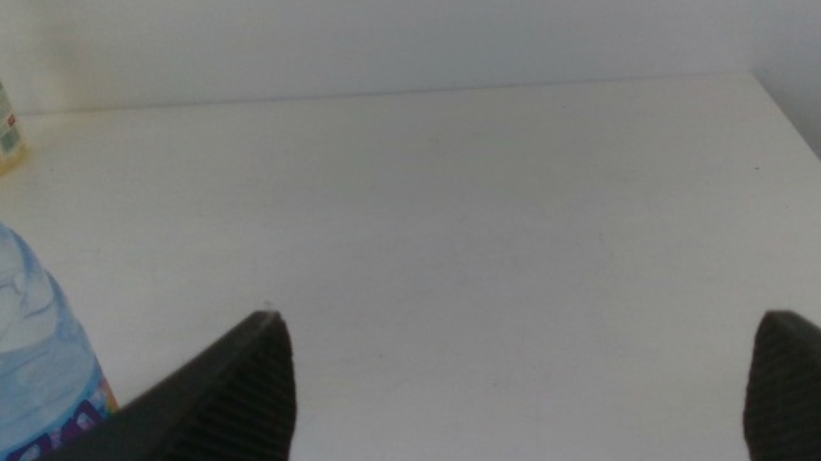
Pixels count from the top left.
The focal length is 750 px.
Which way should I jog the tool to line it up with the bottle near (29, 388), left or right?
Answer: Easy: left.
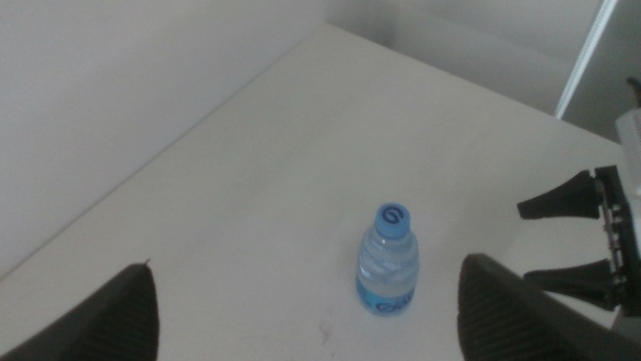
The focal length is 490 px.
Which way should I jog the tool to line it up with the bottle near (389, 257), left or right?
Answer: Easy: right.
